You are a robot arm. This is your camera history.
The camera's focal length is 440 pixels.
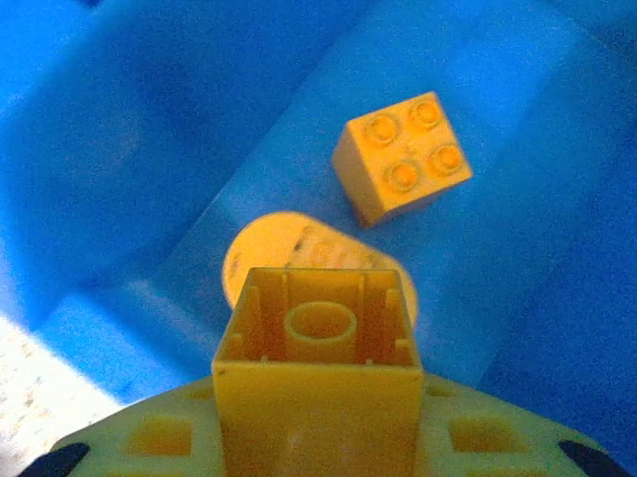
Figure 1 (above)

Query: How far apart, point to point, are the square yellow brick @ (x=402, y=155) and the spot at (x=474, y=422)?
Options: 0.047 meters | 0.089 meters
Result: 0.089 meters
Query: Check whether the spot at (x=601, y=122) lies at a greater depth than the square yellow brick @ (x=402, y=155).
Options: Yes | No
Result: Yes
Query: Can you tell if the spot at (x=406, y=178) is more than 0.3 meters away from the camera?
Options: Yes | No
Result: No
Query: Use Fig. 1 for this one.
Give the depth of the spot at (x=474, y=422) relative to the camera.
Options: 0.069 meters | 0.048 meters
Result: 0.069 meters
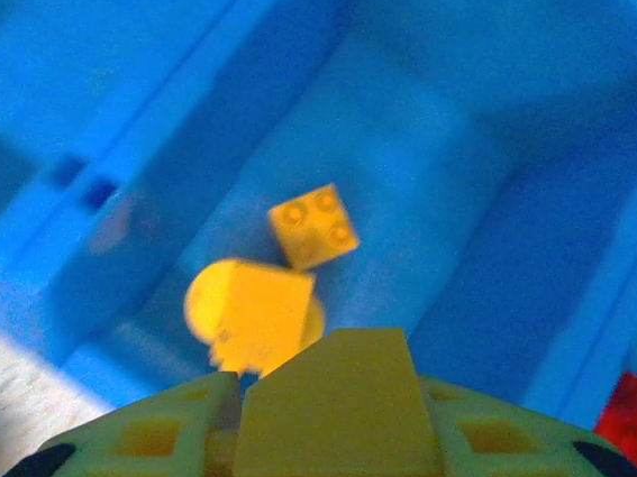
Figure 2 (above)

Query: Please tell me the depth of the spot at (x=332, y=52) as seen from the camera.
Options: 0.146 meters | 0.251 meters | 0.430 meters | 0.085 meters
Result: 0.251 meters
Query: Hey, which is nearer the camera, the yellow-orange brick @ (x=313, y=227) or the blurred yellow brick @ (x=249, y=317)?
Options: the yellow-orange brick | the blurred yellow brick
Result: the blurred yellow brick
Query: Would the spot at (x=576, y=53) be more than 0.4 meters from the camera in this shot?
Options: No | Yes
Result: No
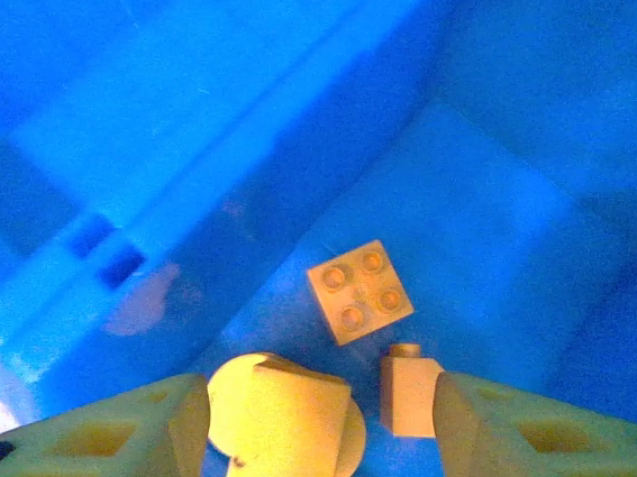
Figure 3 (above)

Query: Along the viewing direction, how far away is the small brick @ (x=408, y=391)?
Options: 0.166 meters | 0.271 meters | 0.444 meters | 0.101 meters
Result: 0.166 meters
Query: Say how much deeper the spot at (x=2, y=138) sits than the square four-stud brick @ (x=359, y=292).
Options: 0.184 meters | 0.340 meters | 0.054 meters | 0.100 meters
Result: 0.054 meters
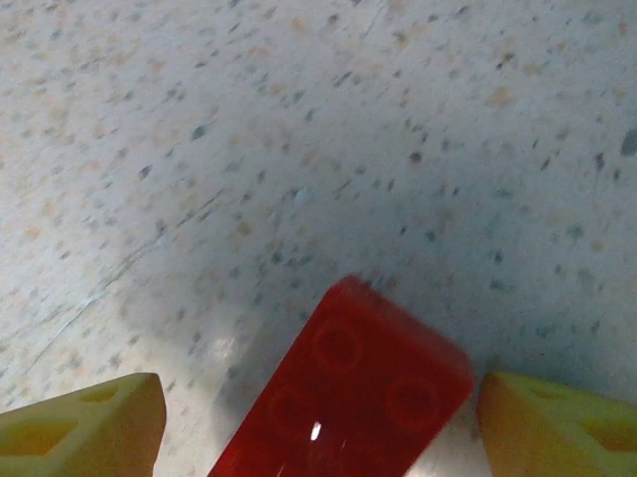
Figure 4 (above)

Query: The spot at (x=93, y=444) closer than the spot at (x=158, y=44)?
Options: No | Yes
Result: Yes
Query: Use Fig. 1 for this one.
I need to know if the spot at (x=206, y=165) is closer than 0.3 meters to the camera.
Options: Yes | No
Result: Yes
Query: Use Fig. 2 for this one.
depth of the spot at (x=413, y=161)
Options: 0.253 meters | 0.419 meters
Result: 0.253 meters
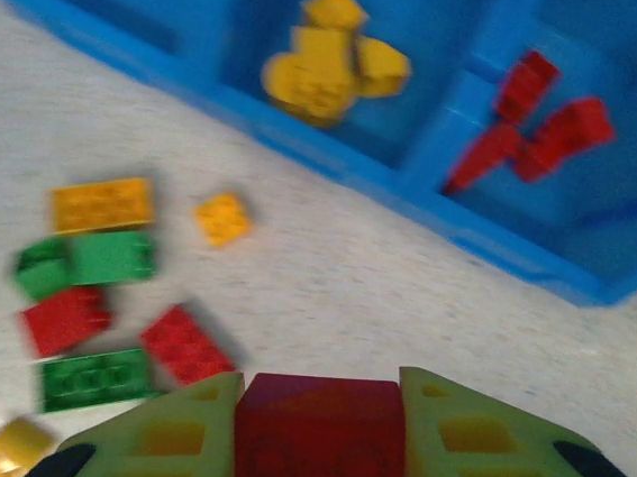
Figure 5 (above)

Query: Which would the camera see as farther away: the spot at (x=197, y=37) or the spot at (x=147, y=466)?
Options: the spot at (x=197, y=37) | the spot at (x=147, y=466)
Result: the spot at (x=197, y=37)
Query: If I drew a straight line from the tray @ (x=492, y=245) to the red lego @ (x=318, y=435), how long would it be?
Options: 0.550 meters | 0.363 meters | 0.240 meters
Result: 0.240 meters
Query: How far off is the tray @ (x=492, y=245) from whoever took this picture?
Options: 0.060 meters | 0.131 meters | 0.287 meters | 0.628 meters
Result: 0.287 meters
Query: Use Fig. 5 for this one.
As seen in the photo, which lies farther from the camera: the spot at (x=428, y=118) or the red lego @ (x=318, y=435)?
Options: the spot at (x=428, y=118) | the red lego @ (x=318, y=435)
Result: the spot at (x=428, y=118)
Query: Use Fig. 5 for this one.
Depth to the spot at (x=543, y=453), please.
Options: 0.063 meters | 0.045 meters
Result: 0.063 meters
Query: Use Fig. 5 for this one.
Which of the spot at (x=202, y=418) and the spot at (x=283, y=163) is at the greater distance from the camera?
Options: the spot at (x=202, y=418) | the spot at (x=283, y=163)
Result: the spot at (x=283, y=163)
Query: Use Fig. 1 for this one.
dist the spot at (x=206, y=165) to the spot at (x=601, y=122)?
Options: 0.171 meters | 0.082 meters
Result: 0.171 meters
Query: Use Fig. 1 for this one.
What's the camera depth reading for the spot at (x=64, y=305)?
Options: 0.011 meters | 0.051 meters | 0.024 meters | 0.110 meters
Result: 0.110 meters
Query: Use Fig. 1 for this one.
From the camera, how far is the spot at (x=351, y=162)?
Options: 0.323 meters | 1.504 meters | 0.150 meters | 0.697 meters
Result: 0.150 meters
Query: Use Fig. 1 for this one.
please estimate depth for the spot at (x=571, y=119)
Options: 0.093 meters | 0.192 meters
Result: 0.192 meters
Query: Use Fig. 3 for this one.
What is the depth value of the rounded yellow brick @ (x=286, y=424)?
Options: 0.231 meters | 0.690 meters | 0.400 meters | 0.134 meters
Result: 0.134 meters
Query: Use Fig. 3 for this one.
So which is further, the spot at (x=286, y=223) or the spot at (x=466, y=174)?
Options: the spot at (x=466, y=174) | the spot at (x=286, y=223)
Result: the spot at (x=466, y=174)
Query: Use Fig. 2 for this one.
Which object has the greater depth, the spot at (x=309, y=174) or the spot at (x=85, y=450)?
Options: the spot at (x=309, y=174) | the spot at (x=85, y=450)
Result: the spot at (x=309, y=174)
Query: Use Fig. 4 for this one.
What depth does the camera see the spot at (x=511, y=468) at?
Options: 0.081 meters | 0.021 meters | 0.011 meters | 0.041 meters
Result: 0.081 meters
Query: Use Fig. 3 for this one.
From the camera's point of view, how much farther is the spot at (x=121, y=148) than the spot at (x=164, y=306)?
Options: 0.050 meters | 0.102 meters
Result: 0.102 meters
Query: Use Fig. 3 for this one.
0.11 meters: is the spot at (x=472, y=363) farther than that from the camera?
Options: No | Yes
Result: Yes
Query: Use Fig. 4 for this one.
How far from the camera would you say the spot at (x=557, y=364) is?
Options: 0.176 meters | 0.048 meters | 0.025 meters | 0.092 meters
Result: 0.092 meters
